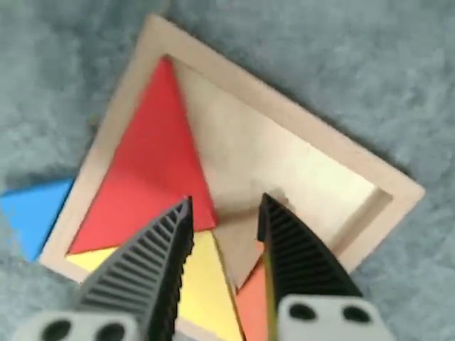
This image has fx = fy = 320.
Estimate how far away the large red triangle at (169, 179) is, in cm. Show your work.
Real size ≈ 4.0 cm
Edges: (115, 154), (210, 199)
Size in pixels = sqrt((210 - 115)^2 + (199 - 154)^2) = 105 px
Distance from the camera = focal length * real size / size in pixels = 320 * 4.0 / 105 = 12.2 cm
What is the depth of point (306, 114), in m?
0.116
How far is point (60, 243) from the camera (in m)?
0.140
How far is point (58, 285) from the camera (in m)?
0.160
